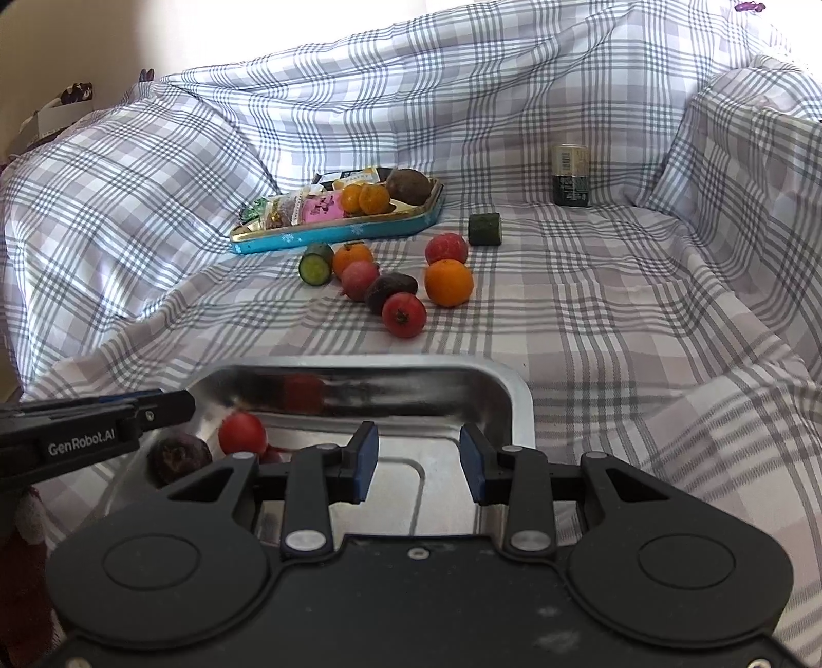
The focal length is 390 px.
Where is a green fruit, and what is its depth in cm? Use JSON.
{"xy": [386, 286], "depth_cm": 30.8}
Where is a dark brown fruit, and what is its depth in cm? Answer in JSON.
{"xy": [409, 186], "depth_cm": 47.9}
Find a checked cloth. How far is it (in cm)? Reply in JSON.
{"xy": [657, 318], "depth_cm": 27.4}
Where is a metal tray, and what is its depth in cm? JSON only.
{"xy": [417, 400], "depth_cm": 24.9}
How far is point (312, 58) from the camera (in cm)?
49.9
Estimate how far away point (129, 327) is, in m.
0.310
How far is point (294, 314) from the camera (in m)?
0.347
